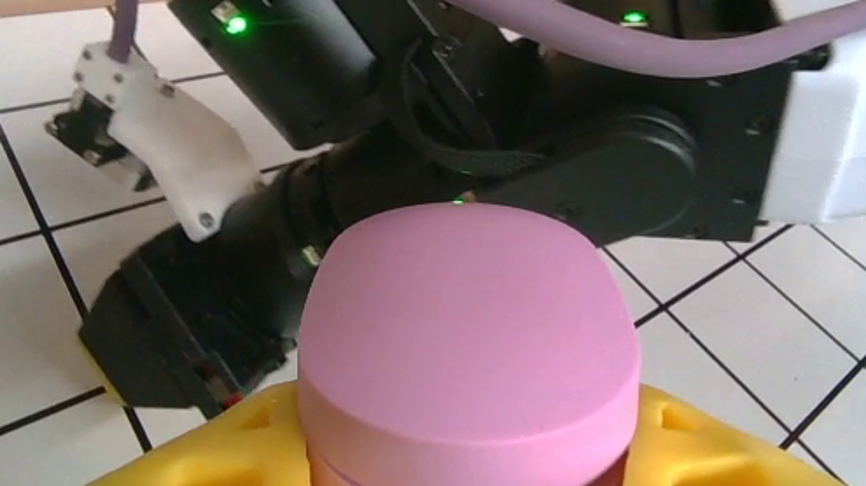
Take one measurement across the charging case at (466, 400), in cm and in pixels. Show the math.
Actual size: about 3.6 cm
Edge pixels: (298, 400), (637, 400)
Size in pixels = 637 - 298 = 339 px
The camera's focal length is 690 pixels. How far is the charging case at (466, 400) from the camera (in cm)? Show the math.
Depth = focal length * actual size / size in pixels = 690 * 3.6 / 339 = 7.3 cm
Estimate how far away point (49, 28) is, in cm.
47.1
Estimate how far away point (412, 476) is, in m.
0.07
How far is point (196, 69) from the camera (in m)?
0.48
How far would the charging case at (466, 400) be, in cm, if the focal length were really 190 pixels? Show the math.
Depth = focal length * actual size / size in pixels = 190 * 3.6 / 339 = 2.0 cm
